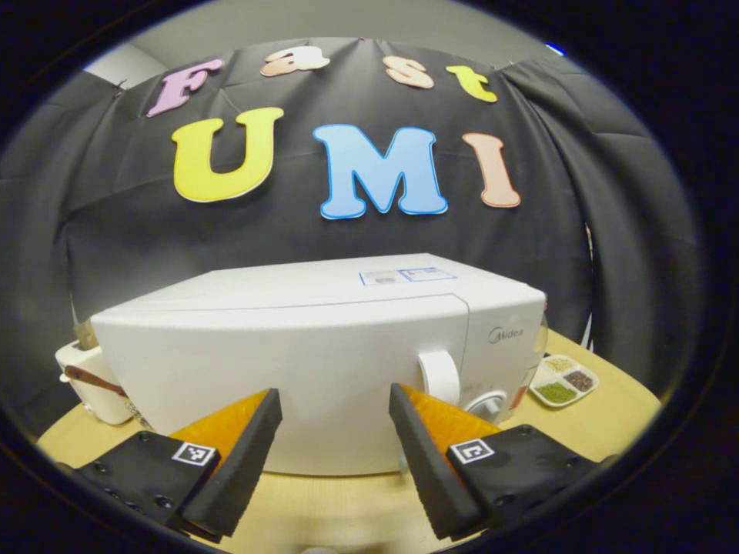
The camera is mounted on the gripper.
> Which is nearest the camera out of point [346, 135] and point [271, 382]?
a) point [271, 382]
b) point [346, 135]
a) point [271, 382]
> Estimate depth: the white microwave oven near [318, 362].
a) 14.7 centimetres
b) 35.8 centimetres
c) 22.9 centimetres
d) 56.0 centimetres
a) 14.7 centimetres
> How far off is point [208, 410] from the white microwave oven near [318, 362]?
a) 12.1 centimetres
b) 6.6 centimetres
a) 12.1 centimetres
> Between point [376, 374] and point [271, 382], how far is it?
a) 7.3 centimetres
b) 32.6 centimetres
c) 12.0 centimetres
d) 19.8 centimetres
a) 7.3 centimetres
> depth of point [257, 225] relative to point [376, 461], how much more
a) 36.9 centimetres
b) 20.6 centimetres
a) 36.9 centimetres
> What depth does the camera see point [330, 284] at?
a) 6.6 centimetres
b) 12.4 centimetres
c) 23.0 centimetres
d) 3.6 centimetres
c) 23.0 centimetres
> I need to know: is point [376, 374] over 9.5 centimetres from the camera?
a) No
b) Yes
b) Yes
